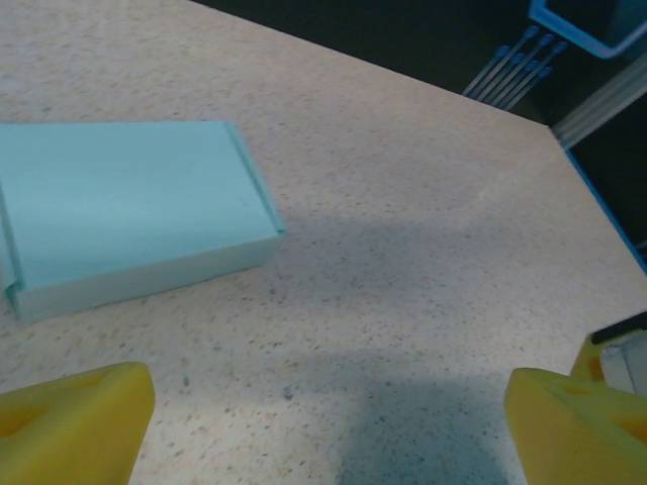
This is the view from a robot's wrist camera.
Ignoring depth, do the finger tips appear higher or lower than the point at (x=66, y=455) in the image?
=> In the image, the finger tips appear higher than the point at (x=66, y=455).
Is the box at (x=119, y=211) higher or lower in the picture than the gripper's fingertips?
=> The box at (x=119, y=211) is higher in the picture.
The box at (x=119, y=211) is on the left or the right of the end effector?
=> For the box at (x=119, y=211), it's left.
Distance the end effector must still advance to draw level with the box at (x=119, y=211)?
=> 13.3 cm more.
